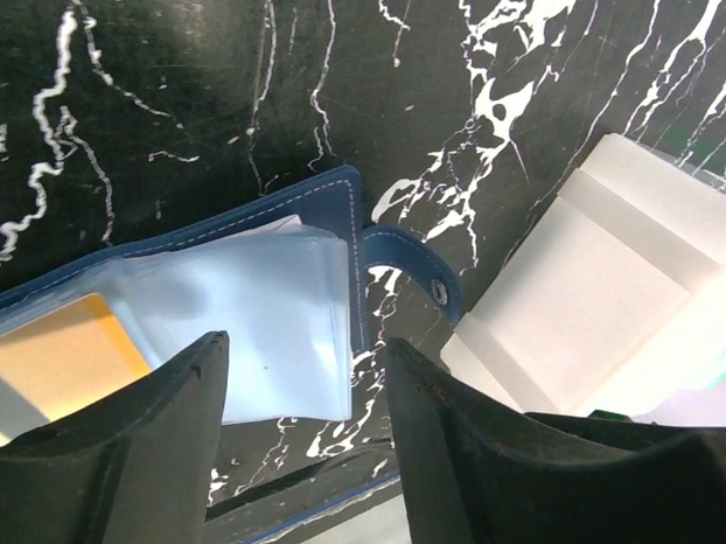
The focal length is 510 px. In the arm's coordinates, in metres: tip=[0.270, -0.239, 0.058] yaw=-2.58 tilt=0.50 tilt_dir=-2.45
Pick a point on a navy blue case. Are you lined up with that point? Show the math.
Navy blue case: at (322, 199)
Spot straight below the gripper: (274, 301)
Error right in the image ≈ 0.023 m
Error up in the image ≈ 0.025 m
Image right, in the arm's axes = (cos(yaw), sin(yaw)) = (cos(-2.58), sin(-2.58)) = (-0.846, -0.533)
Image up, in the arm's axes = (-sin(yaw), cos(yaw)) = (0.533, -0.846)
Move = error right × image right + error up × image up = 0.023 × (-0.846, -0.533) + 0.025 × (0.533, -0.846) = (-0.006, -0.033) m
Target = tip + move = (0.270, -0.239) + (-0.006, -0.033) = (0.264, -0.272) m
Length of the move = √((-0.006)² + (-0.033)²) = 0.034 m
Lined up (within 0.02 m)? 0.034 ≥ 0.02, so no
